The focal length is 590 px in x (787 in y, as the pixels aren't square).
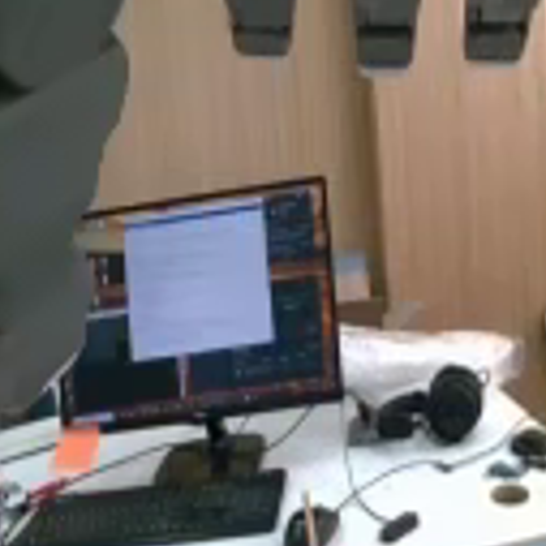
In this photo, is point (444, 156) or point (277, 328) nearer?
point (277, 328)

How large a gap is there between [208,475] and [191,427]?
25.6 cm

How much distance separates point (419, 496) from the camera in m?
0.923

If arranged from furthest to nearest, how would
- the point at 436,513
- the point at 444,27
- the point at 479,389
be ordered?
the point at 444,27, the point at 479,389, the point at 436,513

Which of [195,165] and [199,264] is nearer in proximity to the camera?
[199,264]

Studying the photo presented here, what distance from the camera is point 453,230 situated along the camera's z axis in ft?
8.638

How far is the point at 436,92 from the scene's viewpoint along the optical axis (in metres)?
2.594

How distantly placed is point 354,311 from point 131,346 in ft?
4.694

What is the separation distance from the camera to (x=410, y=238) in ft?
8.596

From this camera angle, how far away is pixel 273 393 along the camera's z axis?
3.654ft

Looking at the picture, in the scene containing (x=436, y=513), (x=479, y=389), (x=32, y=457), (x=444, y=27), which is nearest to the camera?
(x=436, y=513)

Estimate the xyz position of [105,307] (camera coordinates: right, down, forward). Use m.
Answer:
(-0.314, 0.049, 1.164)

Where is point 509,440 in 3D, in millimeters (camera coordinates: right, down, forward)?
(430, 230, 1030)

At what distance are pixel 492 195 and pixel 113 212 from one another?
6.515 feet

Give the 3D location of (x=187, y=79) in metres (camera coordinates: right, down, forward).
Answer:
(-0.386, -0.669, 2.757)

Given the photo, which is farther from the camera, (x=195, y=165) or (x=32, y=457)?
(x=195, y=165)

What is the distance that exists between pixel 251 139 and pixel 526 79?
1.308 meters

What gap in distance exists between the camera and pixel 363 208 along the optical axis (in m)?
2.817

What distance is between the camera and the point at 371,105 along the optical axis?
8.769 feet

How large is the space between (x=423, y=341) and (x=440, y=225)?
59.49 inches

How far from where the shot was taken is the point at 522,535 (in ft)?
2.554

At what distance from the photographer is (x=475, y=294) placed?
2.655m

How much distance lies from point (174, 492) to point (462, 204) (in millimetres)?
1960
